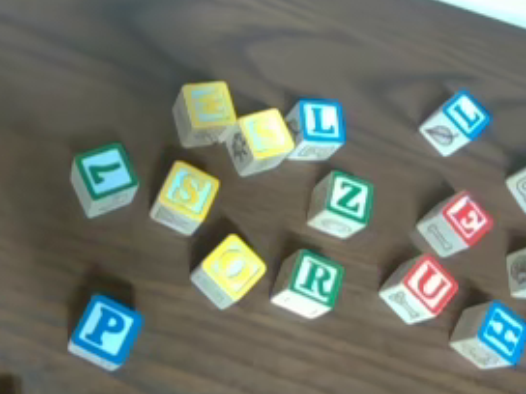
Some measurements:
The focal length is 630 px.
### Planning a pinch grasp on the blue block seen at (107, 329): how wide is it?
~0.029 m

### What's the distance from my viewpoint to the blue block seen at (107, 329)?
~0.337 m

